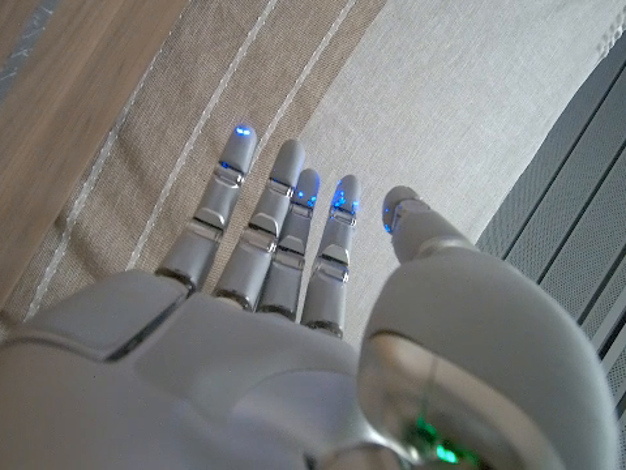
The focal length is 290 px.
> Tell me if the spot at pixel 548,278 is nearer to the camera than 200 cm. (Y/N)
Y.
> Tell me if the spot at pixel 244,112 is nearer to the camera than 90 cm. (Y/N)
Y.
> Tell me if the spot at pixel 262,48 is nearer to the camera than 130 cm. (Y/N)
Y.
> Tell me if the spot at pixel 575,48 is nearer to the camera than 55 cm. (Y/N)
N.
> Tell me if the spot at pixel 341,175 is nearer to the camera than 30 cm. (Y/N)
N.
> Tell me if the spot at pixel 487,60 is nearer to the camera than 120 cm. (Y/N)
Y.
